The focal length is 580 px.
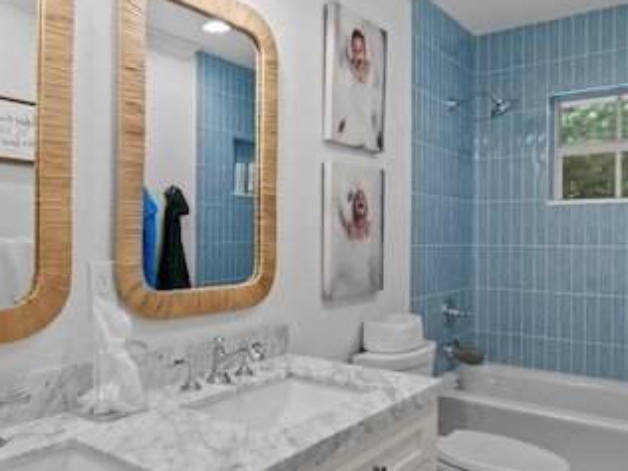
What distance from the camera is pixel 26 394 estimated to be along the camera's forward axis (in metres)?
1.19

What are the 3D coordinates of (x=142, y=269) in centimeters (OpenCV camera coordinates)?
(-45, 9, 147)

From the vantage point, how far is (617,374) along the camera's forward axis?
3161mm

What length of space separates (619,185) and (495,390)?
1.29 meters

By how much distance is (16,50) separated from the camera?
1.22m

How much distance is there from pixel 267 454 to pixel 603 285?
2.70 metres

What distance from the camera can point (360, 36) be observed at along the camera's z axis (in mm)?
2381

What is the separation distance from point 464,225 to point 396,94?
3.60ft

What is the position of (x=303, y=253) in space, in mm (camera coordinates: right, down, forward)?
(-47, 68, 2106)

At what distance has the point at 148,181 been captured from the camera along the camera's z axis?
1511 mm

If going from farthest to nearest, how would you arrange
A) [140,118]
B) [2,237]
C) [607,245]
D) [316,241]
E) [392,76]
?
[607,245], [392,76], [316,241], [140,118], [2,237]

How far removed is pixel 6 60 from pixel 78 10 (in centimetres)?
24

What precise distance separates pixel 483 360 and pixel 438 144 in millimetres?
1244

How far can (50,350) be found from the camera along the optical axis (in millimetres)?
1267

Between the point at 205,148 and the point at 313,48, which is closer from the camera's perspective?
the point at 205,148

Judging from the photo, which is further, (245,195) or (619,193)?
(619,193)

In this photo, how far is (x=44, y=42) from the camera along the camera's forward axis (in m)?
1.26

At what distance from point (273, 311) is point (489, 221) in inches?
79.7

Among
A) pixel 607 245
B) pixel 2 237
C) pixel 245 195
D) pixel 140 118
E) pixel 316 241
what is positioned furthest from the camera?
pixel 607 245

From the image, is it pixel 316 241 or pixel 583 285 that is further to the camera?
pixel 583 285

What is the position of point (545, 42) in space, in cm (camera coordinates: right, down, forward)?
(128, -108, 341)

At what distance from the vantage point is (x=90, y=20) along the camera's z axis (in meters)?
1.38

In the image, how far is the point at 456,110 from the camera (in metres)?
3.39
